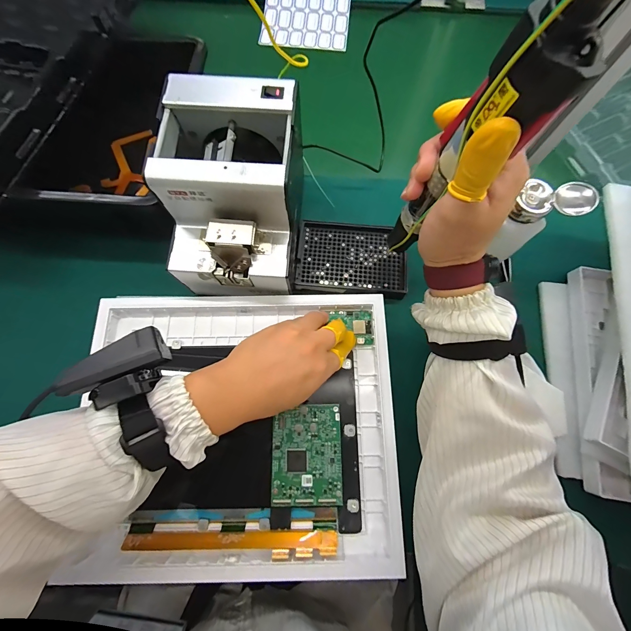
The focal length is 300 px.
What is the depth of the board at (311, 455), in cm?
30.6
